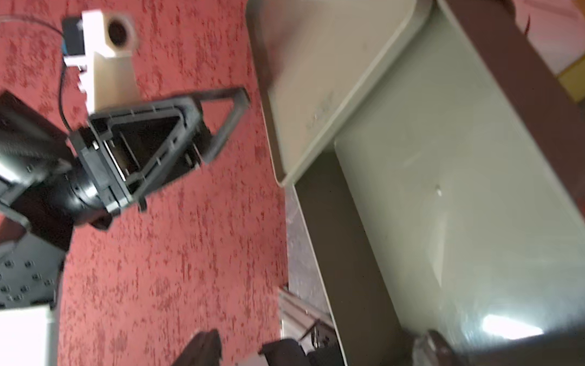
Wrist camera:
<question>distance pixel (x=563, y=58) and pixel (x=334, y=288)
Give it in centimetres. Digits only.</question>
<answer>21.5</answer>
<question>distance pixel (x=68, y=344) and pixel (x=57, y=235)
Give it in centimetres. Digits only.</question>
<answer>52.2</answer>
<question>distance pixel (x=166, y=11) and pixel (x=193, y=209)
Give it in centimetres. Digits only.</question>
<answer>43.1</answer>
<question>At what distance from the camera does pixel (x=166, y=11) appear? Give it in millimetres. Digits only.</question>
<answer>829</answer>
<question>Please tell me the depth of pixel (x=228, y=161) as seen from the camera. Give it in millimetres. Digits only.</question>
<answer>886</answer>
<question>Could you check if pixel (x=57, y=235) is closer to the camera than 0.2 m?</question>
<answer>no</answer>
